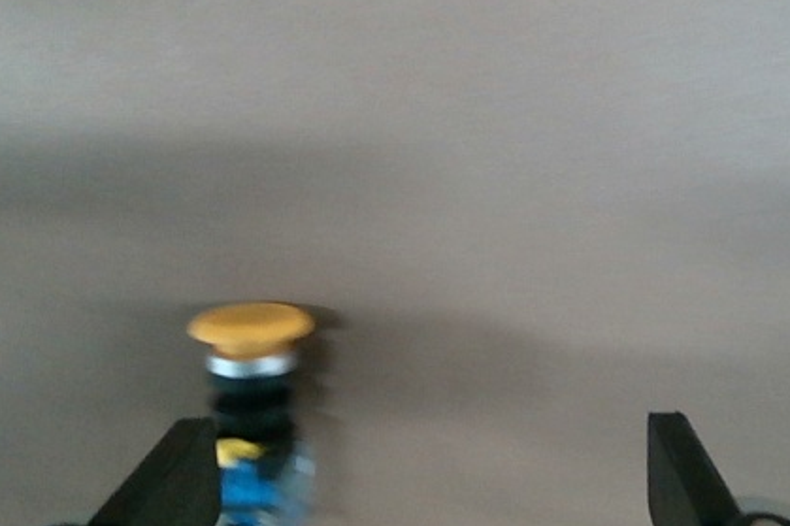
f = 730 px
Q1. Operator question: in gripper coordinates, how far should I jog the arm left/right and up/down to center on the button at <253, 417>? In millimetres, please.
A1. 71 left and 45 down

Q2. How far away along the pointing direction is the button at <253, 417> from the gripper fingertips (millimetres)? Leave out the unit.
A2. 96

